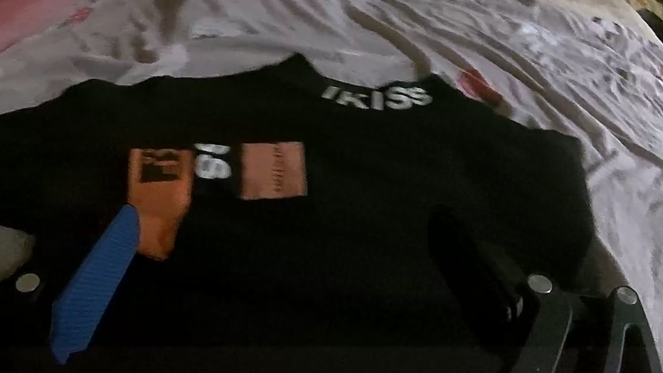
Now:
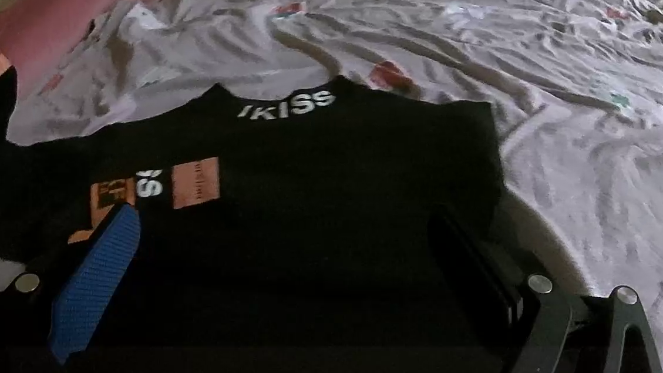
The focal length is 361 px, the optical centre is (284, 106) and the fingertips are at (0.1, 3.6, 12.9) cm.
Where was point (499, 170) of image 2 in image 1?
[586, 211]
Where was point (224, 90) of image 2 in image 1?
[306, 63]
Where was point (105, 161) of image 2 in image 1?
[152, 122]
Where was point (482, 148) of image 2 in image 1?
[570, 185]
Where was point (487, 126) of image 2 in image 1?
[575, 162]
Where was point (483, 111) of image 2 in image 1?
[571, 146]
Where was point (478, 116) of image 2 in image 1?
[566, 150]
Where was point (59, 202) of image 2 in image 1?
[85, 165]
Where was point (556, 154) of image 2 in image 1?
[625, 203]
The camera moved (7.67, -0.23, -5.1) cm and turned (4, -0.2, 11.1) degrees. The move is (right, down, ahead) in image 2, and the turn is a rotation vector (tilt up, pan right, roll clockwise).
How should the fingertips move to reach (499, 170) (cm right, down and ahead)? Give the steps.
Match in image 1: (586, 211)
Lens distortion: too large to triangulate
Estimated depth ≈ 23.2 cm
Right of the camera ≈ 16.1 cm
Down from the camera ≈ 4.7 cm
From the fingertips = (right, down, depth) − fingertips = (16.1, 4.7, 23.2) − (0.1, 3.6, 12.9) = (16.0, 1.1, 10.3) cm
Would the fingertips close on that exact spot? no
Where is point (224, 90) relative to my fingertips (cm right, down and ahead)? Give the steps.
Match in image 1: (306, 63)
Lens distortion: small
Corrected for the turn = (306, 63) rotated by (-4, 0.2, -11.1) degrees = (301, 85)
Shift in x = 301 − 224 = 77 px
Pixels from centre = 301 − 284 = 17 px
Depth = (focal length × move right − pixels from centre × move ahead) / shift = (361 × 7.67 − 17 × (-5.1)) / 77 = (2768.87 − (-86.7)) / 77 = 2855.57 / 77 = 37.1 cm
Right of the camera = (x − centre x) × depth / focal length = (224 − 284) × 37.1 / 361 = -6.2 cm
Down from the camera = (y − centre y) × depth / focal length = (90 − 106) × 37.1 / 361 = -1.6 cm
From the fingertips = (right, down, depth) − fingertips = (-6.2, -1.6, 37.1) − (0.1, 3.6, 12.9) = (-6.3, -5.2, 24.2) cm
Would the fingertips close on that exact spot? no
